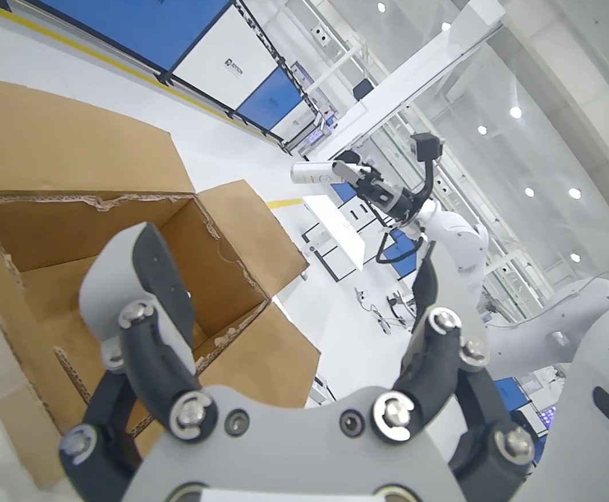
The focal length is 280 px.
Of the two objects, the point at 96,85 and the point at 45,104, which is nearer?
the point at 45,104

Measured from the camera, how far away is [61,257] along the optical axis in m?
0.35

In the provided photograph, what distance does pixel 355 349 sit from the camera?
267.3 cm

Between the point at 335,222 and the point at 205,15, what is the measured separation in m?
2.13

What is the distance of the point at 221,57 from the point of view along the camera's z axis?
2.66m

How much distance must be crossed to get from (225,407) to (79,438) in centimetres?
4.2

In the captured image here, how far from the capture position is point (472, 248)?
0.45 meters

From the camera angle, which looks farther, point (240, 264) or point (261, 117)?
point (261, 117)

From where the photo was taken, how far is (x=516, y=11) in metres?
3.56

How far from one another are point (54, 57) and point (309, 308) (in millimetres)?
2502

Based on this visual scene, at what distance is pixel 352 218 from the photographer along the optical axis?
3.16 m

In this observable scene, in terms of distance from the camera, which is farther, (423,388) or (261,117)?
(261,117)

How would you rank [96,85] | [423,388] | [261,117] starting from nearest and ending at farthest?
[423,388] < [96,85] < [261,117]

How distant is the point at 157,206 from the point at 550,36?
19.452 ft

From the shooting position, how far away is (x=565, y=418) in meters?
0.33

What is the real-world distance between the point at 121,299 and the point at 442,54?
5591 millimetres

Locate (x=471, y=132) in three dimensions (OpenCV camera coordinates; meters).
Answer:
(3.690, -2.616, 5.900)

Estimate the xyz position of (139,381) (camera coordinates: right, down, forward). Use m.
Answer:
(-0.042, 0.034, 0.069)

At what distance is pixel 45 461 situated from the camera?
8.49 inches

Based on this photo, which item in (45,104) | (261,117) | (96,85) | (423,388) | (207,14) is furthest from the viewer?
(261,117)

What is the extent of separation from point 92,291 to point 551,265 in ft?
27.68

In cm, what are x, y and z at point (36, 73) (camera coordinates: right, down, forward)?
(-145.3, -95.4, 126.4)

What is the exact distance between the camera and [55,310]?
13.19 inches
